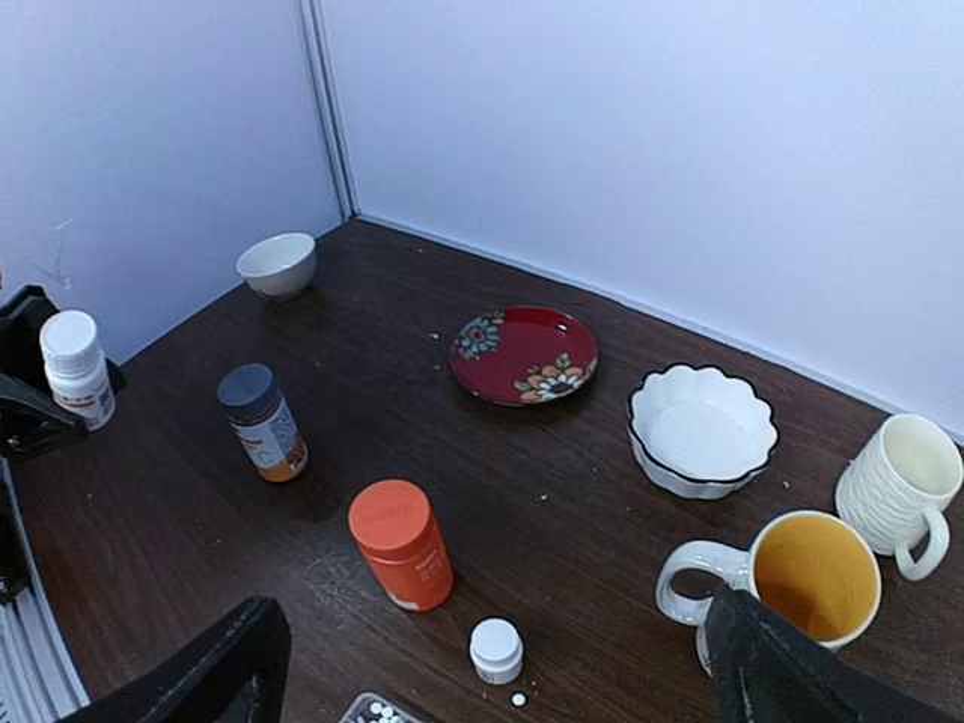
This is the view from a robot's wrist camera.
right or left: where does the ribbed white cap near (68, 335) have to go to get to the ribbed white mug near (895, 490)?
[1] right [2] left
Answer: 1
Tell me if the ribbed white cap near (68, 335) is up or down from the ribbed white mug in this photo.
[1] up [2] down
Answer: 1
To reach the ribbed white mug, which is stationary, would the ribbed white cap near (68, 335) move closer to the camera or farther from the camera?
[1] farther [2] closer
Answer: 1
